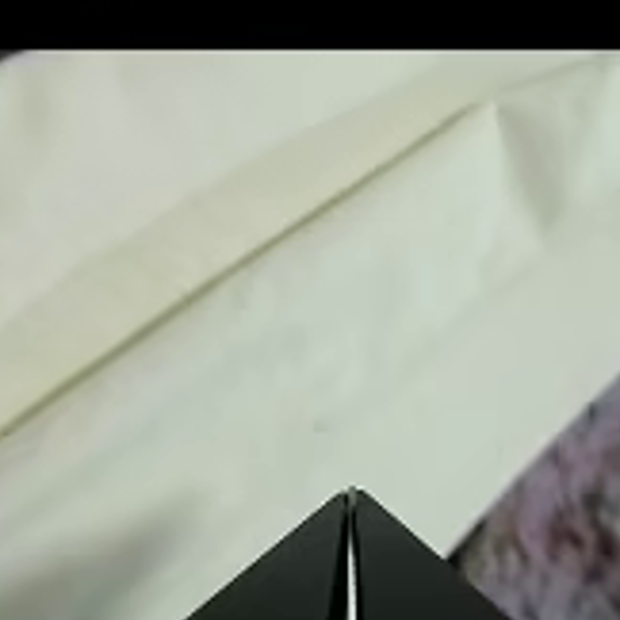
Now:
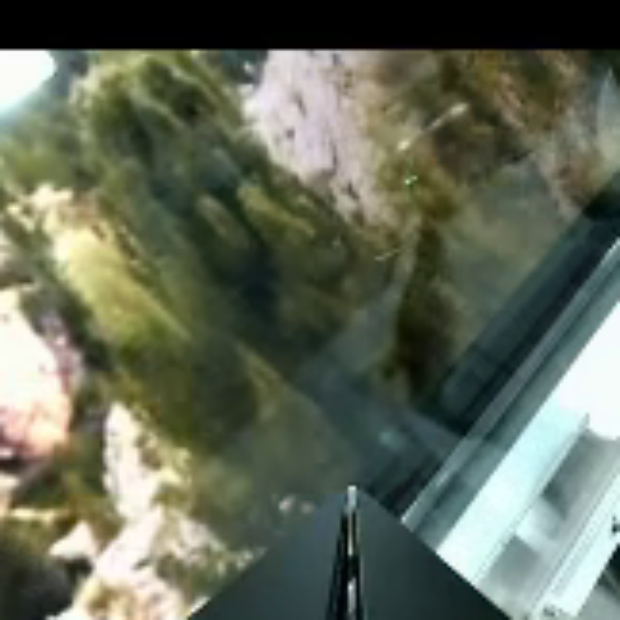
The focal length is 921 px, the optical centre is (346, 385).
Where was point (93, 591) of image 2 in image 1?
out of view
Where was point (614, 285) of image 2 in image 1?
out of view
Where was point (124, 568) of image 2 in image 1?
out of view
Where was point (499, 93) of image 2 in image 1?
out of view
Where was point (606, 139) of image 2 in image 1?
out of view
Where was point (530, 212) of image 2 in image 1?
out of view
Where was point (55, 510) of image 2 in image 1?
out of view
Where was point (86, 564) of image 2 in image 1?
out of view
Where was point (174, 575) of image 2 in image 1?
out of view
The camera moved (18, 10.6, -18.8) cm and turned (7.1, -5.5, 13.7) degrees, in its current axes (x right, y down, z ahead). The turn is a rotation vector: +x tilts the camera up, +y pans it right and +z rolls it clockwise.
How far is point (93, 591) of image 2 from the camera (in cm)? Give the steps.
Match in image 1: out of view, so can't triangulate
Depth by eye ≈ 46.2 cm
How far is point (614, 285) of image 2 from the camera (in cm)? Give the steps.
Match in image 1: out of view, so can't triangulate
Depth by eye ≈ 74.9 cm
